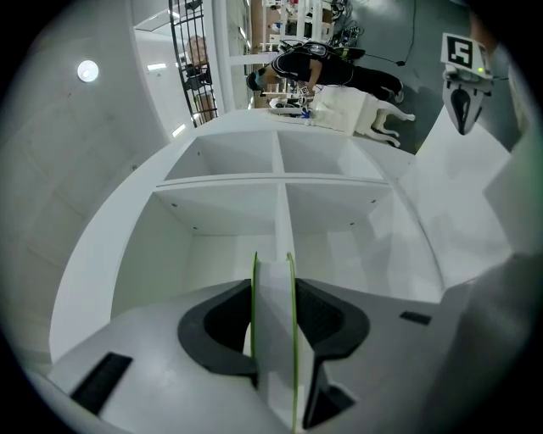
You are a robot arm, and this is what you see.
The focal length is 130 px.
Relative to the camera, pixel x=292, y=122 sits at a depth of 119 cm.
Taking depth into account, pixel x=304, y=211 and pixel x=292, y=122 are 131 cm apart.
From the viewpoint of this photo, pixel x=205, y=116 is 339 cm away.
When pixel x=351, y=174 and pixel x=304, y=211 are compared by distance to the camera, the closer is pixel x=304, y=211.
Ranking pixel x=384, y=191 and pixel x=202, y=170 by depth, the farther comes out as pixel x=202, y=170.
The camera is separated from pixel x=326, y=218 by 38 cm.
